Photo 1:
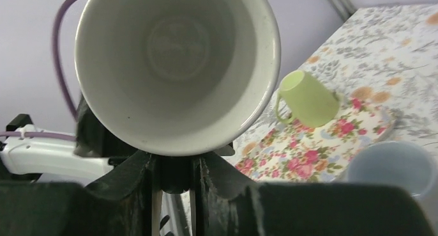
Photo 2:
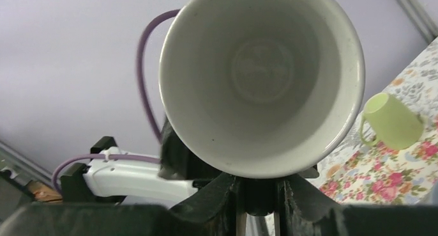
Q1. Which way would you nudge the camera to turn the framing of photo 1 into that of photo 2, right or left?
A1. left

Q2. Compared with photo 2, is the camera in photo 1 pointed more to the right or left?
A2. right

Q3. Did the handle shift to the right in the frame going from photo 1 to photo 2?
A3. yes

